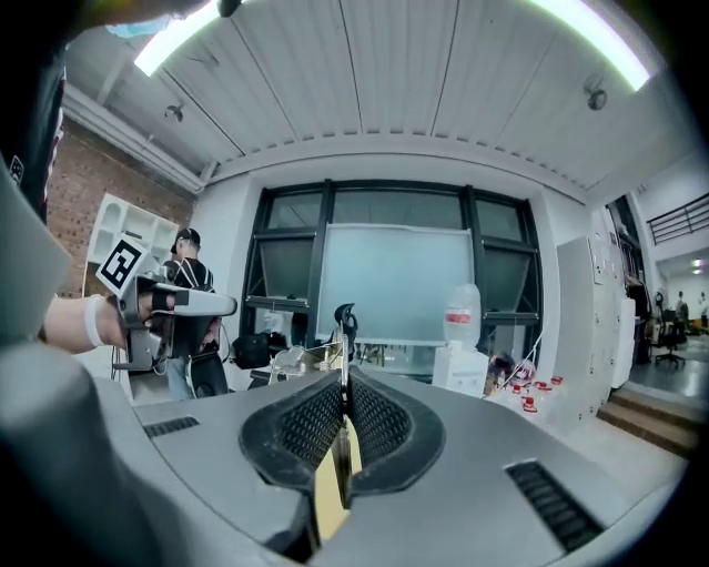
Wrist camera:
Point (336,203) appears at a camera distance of 2.0 m.
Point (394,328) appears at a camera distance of 1.6 m.
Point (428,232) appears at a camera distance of 1.7 m.
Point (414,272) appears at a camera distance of 1.7 m.
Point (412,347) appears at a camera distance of 1.7 m.
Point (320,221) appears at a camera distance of 1.8 m.
